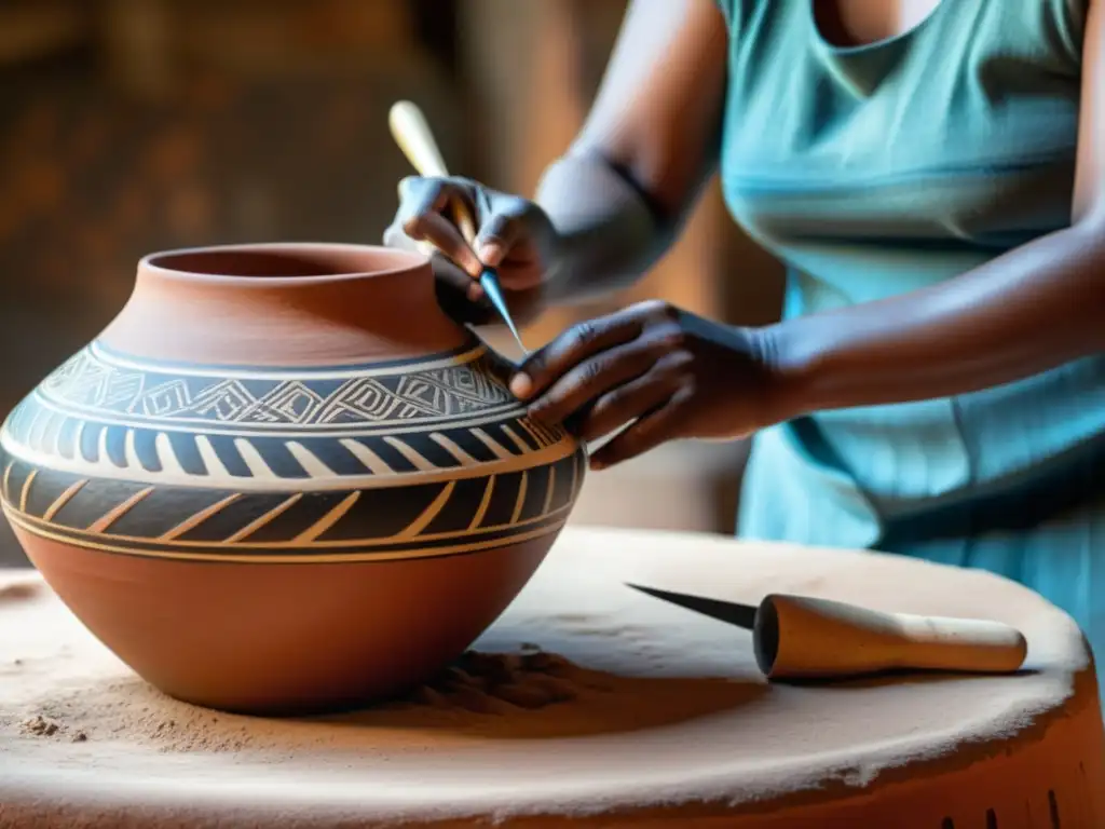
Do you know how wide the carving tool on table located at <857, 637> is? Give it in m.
about 0.04 m
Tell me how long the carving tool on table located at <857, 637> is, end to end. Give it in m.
about 0.23 m
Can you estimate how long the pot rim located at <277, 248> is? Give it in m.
about 0.17 m
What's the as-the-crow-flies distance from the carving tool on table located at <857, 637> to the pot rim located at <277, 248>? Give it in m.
about 0.42 m
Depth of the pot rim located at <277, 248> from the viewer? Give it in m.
about 1.65 m
